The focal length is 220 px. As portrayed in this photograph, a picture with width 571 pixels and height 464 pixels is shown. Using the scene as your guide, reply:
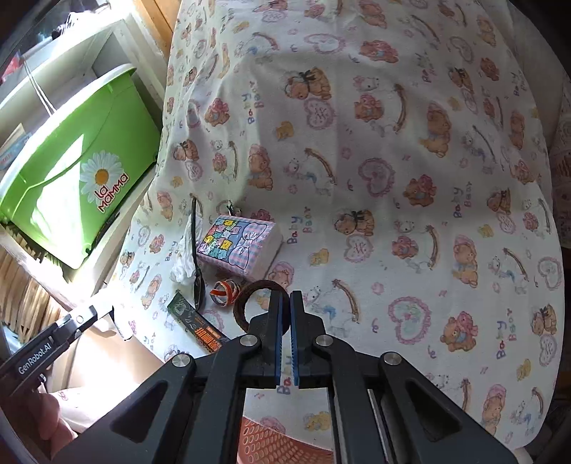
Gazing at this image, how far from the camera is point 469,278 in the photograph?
0.128m

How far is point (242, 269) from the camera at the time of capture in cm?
17.4

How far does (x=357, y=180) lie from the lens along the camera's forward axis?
7.18 inches

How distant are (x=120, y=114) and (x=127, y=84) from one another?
0.076m

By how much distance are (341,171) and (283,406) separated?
0.640ft

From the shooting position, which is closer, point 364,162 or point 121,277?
point 364,162

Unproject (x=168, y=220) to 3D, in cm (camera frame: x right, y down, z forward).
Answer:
(-17.2, -3.0, 28.8)

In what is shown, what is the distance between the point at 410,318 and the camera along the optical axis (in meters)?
0.133

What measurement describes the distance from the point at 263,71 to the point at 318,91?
0.166 ft

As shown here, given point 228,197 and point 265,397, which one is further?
point 228,197

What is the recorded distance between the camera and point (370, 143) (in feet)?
0.527

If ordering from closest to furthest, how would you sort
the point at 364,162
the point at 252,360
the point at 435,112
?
the point at 252,360 → the point at 435,112 → the point at 364,162

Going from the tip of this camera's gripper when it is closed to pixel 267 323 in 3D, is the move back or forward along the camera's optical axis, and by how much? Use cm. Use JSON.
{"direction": "back", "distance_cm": 4.0}

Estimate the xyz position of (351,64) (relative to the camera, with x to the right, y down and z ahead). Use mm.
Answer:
(50, -133, 120)

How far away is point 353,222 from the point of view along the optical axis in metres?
0.196

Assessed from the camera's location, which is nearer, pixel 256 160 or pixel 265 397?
pixel 265 397

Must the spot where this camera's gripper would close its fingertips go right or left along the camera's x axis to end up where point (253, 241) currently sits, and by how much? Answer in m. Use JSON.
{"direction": "left", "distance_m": 0.028}

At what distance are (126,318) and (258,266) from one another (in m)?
0.209

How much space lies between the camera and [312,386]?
63mm

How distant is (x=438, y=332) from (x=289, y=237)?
6.16 inches

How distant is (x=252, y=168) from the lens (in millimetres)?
205

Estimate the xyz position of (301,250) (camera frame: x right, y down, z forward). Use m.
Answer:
(0.015, 0.009, 0.199)

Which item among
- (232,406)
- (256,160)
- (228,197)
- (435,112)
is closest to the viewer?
(232,406)

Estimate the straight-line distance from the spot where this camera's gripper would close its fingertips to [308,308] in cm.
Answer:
4.2

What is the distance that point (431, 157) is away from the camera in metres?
0.146

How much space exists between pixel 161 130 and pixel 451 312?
0.656 meters

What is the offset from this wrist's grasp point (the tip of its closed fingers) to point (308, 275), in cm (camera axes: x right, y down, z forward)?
(1.9, -0.7, 5.3)
